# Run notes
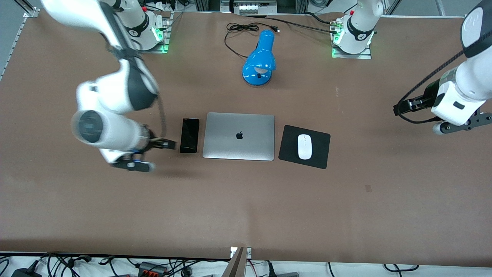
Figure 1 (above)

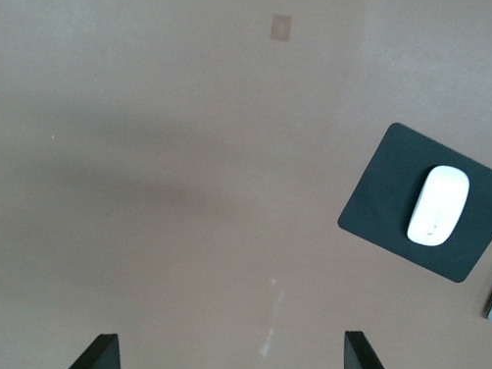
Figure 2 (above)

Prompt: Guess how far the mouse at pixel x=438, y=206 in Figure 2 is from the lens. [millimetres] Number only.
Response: 496

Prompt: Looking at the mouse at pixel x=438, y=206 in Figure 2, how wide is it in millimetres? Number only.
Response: 61

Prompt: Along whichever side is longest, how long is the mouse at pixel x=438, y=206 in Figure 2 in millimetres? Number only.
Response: 109

